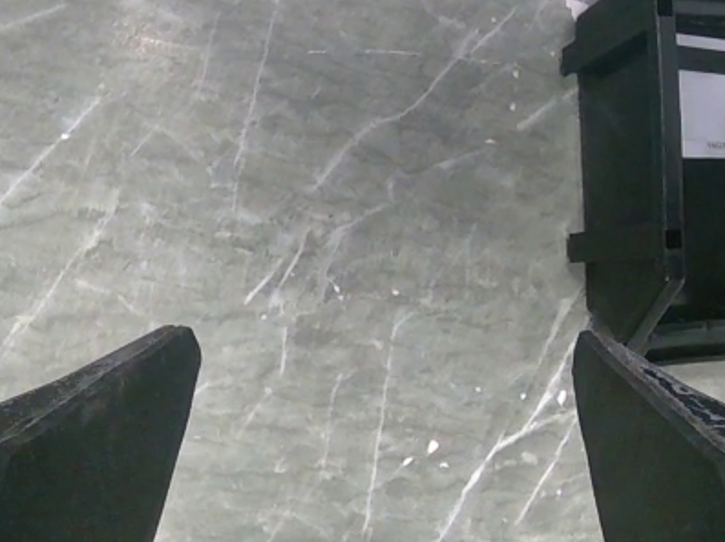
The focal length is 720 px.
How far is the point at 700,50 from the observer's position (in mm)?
352

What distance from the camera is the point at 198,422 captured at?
11.95 inches

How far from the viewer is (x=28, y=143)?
0.293m

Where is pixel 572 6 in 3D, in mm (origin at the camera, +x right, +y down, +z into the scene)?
(103, -130, 343)

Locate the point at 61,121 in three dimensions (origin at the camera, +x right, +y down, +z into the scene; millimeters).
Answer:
(-121, -61, 295)

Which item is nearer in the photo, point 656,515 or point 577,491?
point 656,515

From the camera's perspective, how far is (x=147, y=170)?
0.301m

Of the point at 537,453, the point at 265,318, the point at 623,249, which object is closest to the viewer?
the point at 623,249

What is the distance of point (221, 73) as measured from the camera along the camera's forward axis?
1.011 ft

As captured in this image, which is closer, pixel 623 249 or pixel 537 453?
pixel 623 249

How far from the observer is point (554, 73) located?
340mm

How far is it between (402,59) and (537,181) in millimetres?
86

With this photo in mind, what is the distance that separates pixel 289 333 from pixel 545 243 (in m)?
0.127

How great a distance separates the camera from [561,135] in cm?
34.0

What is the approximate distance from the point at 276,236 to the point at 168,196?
0.155ft

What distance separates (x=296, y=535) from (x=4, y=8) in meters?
0.248

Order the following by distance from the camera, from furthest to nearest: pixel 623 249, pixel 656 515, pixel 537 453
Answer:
pixel 537 453
pixel 623 249
pixel 656 515

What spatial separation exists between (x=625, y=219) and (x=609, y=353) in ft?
0.591

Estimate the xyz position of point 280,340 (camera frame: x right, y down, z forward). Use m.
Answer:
(-0.035, 0.030, 0.311)

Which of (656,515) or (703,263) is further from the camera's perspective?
(703,263)

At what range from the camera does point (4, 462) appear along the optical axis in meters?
0.091

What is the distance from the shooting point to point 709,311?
1.143 feet

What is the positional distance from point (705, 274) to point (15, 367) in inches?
12.52
